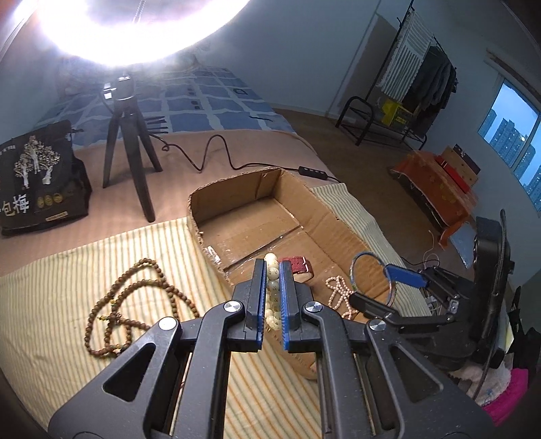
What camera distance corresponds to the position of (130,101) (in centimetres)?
18.3

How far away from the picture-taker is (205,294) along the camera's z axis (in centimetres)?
22.2

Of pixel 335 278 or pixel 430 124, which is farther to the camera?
pixel 430 124

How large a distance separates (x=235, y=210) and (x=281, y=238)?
0.264ft

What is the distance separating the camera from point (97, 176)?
283mm

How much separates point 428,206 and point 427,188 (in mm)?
131

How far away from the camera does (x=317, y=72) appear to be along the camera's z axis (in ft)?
4.946

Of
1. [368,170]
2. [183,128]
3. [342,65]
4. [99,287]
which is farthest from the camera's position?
[342,65]

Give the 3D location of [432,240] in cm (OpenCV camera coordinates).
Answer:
(106.2, 18.0, 105.9)

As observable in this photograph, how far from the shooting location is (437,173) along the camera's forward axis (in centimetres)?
110.9

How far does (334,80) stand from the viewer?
1.623 meters

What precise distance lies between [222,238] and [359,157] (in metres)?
1.496

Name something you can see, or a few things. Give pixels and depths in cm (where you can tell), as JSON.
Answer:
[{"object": "brown bead necklace", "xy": [128, 297]}, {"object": "cream bead bracelet", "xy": [271, 270]}, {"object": "tripod", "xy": [127, 142], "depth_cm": 20.7}, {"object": "dark snack bag", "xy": [37, 176]}]

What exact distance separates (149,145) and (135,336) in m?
0.274

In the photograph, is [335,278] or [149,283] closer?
[149,283]

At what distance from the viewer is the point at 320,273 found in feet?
0.930

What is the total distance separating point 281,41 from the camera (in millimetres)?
1182

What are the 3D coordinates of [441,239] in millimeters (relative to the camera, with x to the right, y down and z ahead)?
(1171, 183, 1067)
